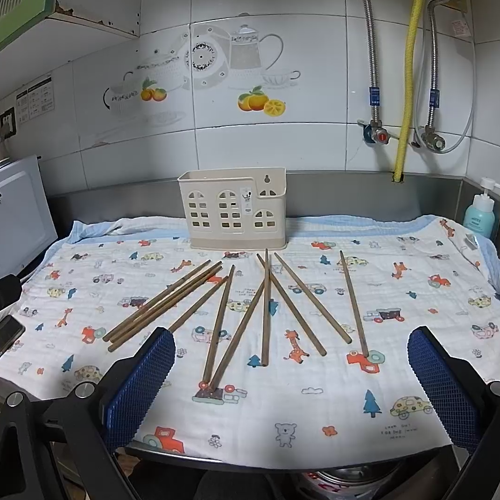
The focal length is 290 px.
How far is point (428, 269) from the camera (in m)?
0.469
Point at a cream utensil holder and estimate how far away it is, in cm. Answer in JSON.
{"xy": [234, 210], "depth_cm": 50.4}
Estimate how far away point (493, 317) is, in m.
0.348
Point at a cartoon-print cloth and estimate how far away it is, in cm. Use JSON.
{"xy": [337, 398], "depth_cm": 26.7}
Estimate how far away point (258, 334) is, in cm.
35.3
